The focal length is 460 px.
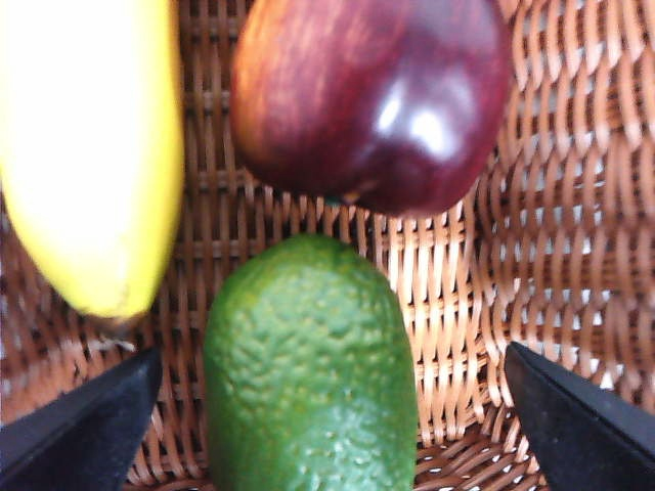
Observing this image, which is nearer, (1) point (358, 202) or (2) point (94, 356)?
(1) point (358, 202)

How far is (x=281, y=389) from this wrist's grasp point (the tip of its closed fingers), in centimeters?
2.6

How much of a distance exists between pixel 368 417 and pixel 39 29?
11.0 cm

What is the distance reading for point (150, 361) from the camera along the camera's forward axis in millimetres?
116

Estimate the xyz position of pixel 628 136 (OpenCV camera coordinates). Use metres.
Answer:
(0.071, -0.026, 0.112)

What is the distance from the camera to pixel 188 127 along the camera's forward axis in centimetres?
14.2

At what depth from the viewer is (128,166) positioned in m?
0.106

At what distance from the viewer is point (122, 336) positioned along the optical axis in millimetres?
116

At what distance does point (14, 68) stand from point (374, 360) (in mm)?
100

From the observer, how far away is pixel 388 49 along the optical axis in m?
0.090

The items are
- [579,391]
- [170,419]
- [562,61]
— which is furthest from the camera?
[170,419]

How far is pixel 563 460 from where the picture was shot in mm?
96

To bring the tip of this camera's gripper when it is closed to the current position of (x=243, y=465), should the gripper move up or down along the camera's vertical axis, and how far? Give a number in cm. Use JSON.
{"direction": "down", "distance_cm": 2.0}

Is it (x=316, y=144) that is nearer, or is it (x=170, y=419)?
(x=316, y=144)

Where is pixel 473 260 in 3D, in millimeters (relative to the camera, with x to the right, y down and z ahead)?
(47, 5, 158)

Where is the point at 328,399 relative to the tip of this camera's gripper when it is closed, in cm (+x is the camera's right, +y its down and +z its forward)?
(-0.3, 0.4, -2.2)

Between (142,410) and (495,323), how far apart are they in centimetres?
10.9

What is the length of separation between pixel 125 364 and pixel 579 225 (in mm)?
120

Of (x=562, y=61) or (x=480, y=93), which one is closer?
(x=480, y=93)

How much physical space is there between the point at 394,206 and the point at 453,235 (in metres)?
0.051

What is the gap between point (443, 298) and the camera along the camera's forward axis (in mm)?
159

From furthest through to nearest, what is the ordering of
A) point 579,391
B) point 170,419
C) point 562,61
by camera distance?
point 170,419, point 562,61, point 579,391

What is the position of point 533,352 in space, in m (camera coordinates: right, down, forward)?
(0.048, 0.026, 0.112)

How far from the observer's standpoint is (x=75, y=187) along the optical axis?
10.2 cm

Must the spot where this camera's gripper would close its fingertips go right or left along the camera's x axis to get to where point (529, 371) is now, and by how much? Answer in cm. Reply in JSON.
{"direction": "right", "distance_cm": 4.3}

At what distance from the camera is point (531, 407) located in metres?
0.107

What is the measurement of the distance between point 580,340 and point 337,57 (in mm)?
99
